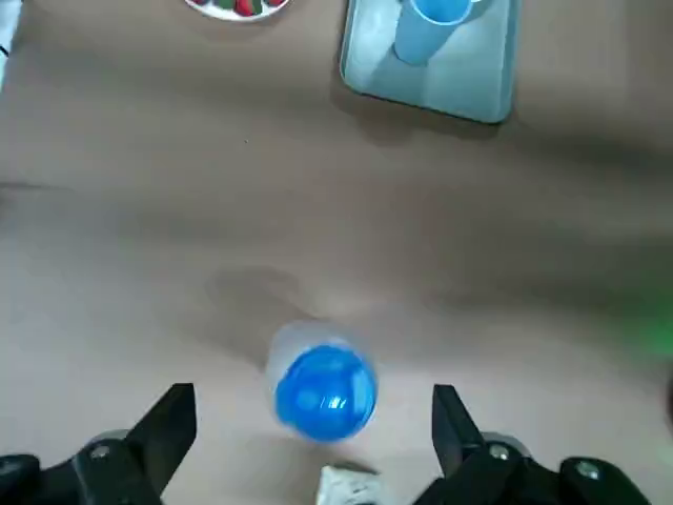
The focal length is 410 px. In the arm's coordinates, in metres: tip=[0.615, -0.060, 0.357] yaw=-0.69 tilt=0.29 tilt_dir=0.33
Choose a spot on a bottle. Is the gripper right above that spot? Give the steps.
Bottle: pixel (321, 379)
Where the gripper would land: (301, 356)
Offset right in the image ≈ 0.012 m
Offset up in the image ≈ -0.015 m
Image right, in the arm's axes = (cos(yaw), sin(yaw)) = (cos(-0.69), sin(-0.69)) = (0.771, -0.637)
Image up, in the arm's axes = (-sin(yaw), cos(yaw)) = (0.637, 0.771)
Move = offset right × image right + offset up × image up = 0.012 × (0.771, -0.637) + (-0.015) × (0.637, 0.771) = (0.000, -0.019) m
Target = tip + move = (0.615, -0.060) + (0.000, -0.019) = (0.615, -0.079) m
Distance to move = √(0.000² + (-0.019)²) = 0.019 m
Lined up (within 0.02 m)? 0.019 < 0.02, so yes
